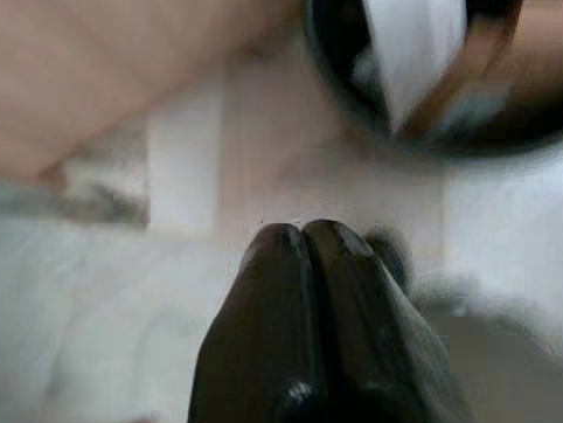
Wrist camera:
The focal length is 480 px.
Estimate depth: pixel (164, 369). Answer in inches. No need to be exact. 27 inches
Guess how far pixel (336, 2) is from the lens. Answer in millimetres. 488 millimetres
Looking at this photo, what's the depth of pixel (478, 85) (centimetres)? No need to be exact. 39 centimetres
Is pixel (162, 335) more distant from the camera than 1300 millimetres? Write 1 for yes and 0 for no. 0
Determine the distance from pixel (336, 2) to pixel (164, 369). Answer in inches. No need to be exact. 21 inches
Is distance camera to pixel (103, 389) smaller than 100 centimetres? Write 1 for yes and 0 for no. 1
